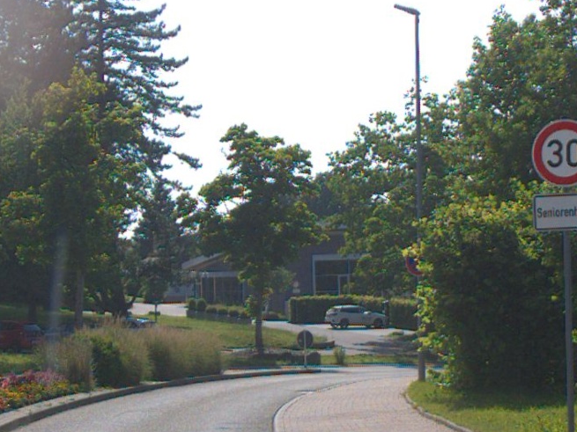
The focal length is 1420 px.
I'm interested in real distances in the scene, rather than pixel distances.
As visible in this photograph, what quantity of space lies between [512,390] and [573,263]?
515cm

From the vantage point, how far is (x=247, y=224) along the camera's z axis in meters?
59.3

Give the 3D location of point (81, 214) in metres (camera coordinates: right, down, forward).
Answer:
(-6.57, -0.06, 45.06)

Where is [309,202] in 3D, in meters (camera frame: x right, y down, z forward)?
(0.90, -0.54, 61.32)

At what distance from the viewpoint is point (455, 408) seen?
66.0ft

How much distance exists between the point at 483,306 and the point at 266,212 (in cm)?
3668

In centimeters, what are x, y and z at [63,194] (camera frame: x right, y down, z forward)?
(-704, -63, 4443)

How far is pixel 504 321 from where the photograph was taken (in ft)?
73.9

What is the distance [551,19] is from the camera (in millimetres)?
28362

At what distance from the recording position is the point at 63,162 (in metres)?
45.6

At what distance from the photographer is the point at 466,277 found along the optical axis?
22179 mm

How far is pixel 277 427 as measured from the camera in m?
20.0

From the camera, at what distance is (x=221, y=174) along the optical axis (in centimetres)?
5839

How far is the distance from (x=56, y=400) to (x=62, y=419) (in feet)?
9.43

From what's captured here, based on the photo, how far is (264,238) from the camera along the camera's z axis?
60.9m

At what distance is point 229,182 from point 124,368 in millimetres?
29031

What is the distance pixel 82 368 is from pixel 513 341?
30.3 feet

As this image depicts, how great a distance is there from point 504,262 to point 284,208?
1462 inches
